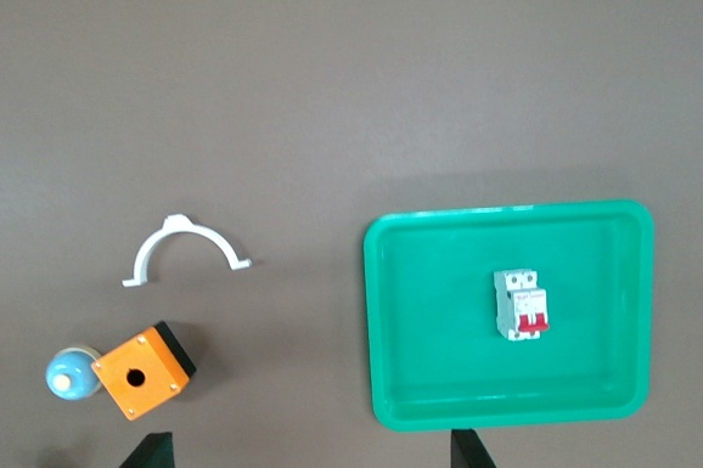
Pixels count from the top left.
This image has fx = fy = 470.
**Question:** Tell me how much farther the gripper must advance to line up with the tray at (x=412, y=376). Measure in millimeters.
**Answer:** 411 mm

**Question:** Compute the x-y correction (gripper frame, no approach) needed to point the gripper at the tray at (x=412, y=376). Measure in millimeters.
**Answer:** right by 101 mm; down by 124 mm

